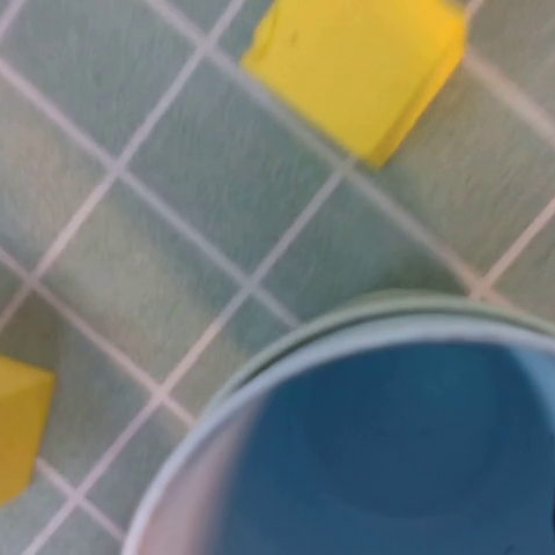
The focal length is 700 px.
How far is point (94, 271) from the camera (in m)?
0.193
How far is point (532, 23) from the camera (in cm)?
17.3
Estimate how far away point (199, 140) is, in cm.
18.6
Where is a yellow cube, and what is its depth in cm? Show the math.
Position in the image: (17, 390)
Edge pixels: (18, 362), (18, 494)
Span in pixels = 494 - 362 = 132 px
Physical span ≈ 3.7 cm
Depth = focal length · physical span / span in pixels = 700 · 3.7 / 132 = 19.6 cm
